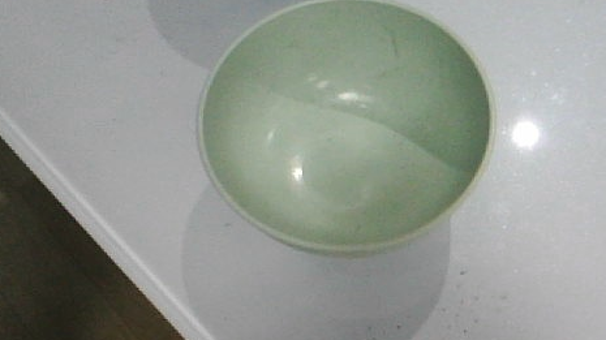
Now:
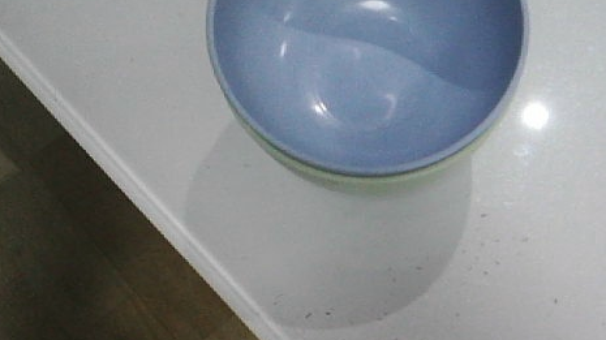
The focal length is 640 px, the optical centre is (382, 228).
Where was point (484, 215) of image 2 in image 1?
[462, 276]
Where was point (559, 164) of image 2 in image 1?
[536, 224]
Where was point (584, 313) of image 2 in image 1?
out of view
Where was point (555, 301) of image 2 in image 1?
out of view
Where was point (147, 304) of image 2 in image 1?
[137, 334]
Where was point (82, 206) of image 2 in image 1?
[72, 236]
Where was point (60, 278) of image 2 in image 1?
[49, 308]
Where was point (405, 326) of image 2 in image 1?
out of view
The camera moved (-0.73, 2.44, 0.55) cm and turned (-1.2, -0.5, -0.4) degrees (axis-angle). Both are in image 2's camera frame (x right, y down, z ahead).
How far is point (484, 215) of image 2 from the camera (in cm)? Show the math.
In image 1: (462, 276)
Lens distortion: small
With the camera's turn undone = (462, 276) rotated by (1.2, 0.5, 0.4) degrees = (467, 263)
Shift in y = 263 − 215 = 48 px
Pixels from centre = 263 − 228 = 35 px
Depth = (focal length × move down − pixels from centre × move ahead) / shift = (640 × 2.44 − 35 × 0.55) / 48 = (1561.6 − 19.25) / 48 = 1542.35 / 48 = 32.1 cm
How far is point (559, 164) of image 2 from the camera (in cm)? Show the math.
In image 1: (536, 224)
Lens distortion: small
With the camera's turn undone = (536, 224) rotated by (1.2, 0.5, 0.4) degrees = (542, 212)
Shift in y = 212 − 164 = 48 px
Pixels from centre = 212 − 228 = -16 px
Depth = (focal length × move down − pixels from centre × move ahead) / shift = (640 × 2.44 − (-16) × 0.55) / 48 = (1561.6 − (-8.8)) / 48 = 1570.4 / 48 = 32.7 cm
